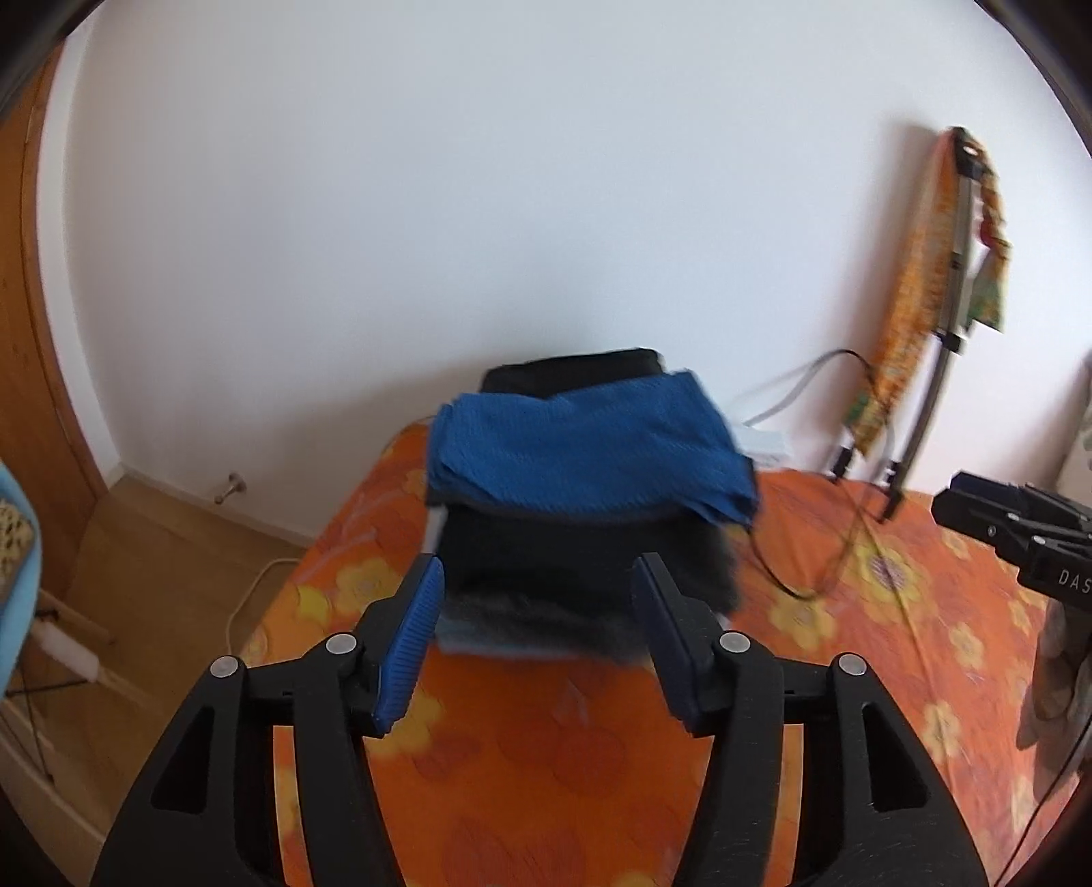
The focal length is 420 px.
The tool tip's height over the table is 7 inches.
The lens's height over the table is 11 inches.
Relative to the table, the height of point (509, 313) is 7 inches.
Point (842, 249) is 12 inches above the table.
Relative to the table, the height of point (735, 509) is 5 inches.
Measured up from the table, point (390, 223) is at 11 inches.
